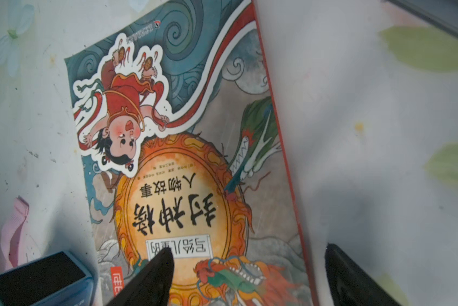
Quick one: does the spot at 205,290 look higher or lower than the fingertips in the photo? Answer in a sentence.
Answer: The spot at 205,290 is lower in the photo.
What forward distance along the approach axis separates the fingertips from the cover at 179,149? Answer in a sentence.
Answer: In the pointing direction, the distance still to close between the jaws and the cover at 179,149 is 6.0 centimetres.
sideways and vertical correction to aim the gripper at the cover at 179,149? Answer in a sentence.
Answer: To line the gripper up with the cover at 179,149, it should move 4.8 centimetres to the left and 2.7 centimetres up.
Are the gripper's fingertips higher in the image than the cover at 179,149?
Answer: No.
